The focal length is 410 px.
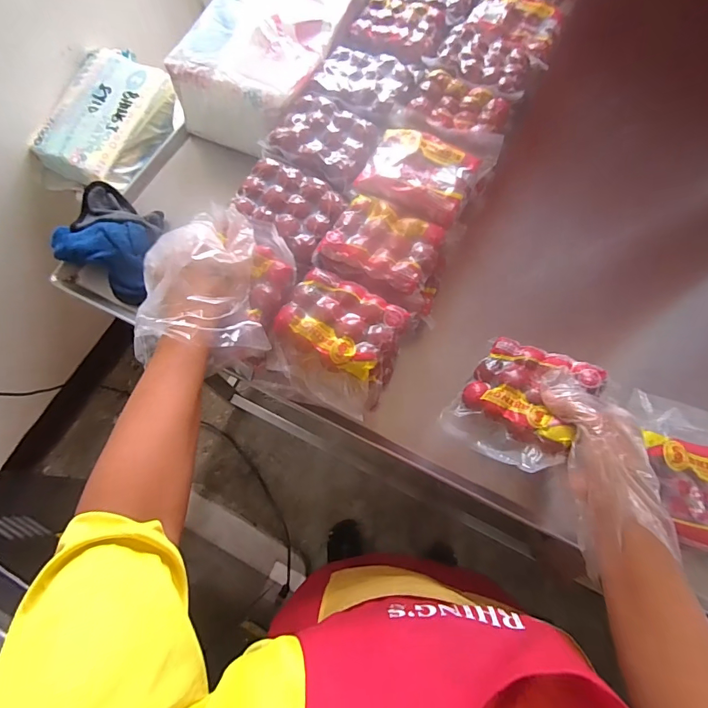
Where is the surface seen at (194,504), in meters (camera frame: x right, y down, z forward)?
(-0.447, 0.420, 1.151)

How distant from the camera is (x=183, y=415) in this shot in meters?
0.335

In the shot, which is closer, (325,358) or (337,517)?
(325,358)

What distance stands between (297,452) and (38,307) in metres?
0.790

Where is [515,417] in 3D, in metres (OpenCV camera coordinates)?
(0.161, 0.063, 0.412)

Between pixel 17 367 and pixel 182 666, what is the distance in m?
1.089

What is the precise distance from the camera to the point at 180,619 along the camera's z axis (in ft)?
0.835

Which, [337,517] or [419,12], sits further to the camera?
[337,517]

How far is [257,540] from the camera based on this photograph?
115.7 cm

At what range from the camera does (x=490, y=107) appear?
0.514m

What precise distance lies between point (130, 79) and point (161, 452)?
0.855 m

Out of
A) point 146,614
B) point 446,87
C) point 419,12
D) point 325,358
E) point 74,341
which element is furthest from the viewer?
point 74,341

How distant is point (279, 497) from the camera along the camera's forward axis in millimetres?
1212

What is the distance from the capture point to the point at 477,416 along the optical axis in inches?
17.71

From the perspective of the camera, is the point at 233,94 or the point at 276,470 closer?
the point at 233,94

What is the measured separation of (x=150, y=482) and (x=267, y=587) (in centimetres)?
91.4

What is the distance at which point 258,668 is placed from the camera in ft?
0.783

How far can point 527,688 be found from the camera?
0.244 metres

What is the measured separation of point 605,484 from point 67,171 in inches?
41.76

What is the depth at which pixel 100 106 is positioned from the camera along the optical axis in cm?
80.5

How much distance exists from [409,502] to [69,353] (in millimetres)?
1070

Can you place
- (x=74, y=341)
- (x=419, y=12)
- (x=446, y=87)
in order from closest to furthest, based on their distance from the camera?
1. (x=446, y=87)
2. (x=419, y=12)
3. (x=74, y=341)

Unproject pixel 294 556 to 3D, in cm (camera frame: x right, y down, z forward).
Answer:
(-15.5, 52.6, 107.3)
